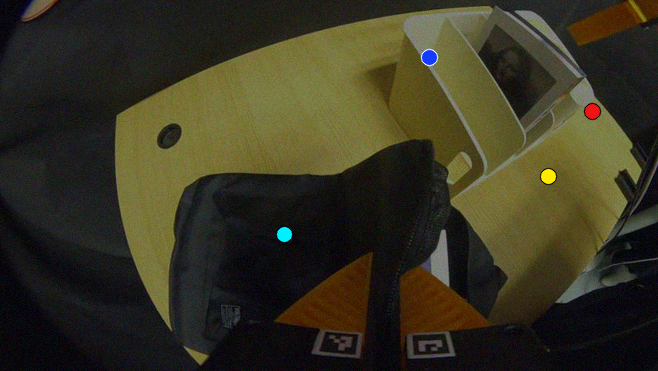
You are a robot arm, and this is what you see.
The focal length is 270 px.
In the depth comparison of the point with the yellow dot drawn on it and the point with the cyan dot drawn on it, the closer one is the point with the cyan dot drawn on it.
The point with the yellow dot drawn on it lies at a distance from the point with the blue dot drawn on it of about 0.333 metres.
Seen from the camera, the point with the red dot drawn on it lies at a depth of 0.392 metres.
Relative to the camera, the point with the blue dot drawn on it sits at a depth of 0.360 metres.
